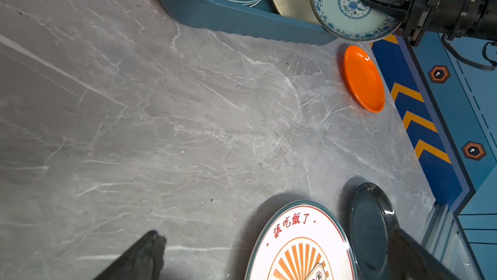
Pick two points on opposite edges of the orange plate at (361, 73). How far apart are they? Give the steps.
True span: about 15.0 cm
Opposite edges: (349, 46), (377, 112)
Span in the image = sqrt((377 - 349)^2 + (112 - 46)^2) = 72 px
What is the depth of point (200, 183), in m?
0.24
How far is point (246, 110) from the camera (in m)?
0.31
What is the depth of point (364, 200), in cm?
39.0
